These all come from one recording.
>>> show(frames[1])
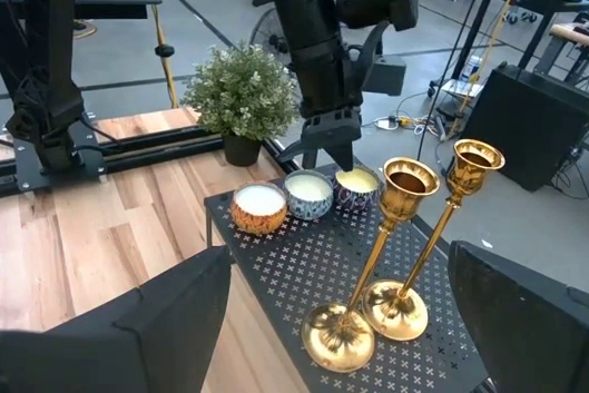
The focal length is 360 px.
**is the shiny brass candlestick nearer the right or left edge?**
right

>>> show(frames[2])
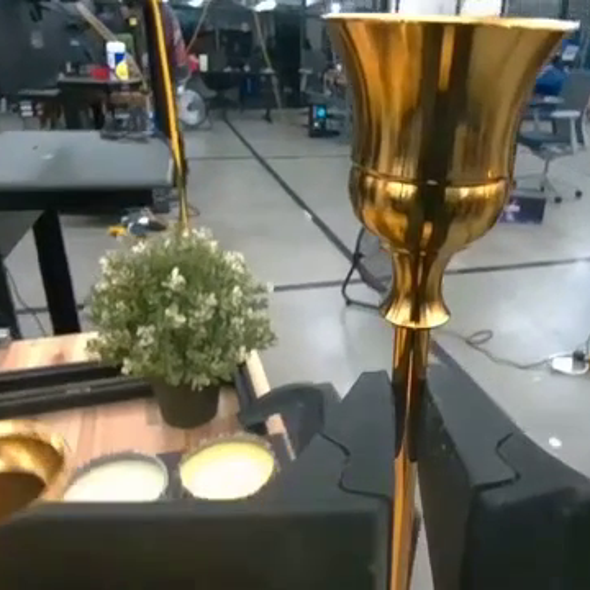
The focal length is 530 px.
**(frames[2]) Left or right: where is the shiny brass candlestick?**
right

